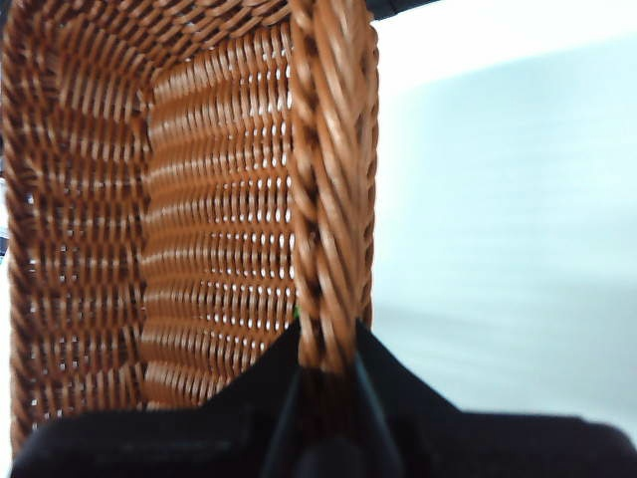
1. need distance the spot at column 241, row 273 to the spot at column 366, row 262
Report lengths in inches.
3.9 inches
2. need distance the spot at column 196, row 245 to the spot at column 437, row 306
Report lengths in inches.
6.7 inches
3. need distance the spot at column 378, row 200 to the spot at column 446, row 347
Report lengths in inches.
5.3 inches
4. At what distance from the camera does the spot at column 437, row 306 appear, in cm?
31.1 centimeters
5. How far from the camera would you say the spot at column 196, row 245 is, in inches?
8.9 inches
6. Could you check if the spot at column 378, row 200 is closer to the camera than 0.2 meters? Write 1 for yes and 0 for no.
0
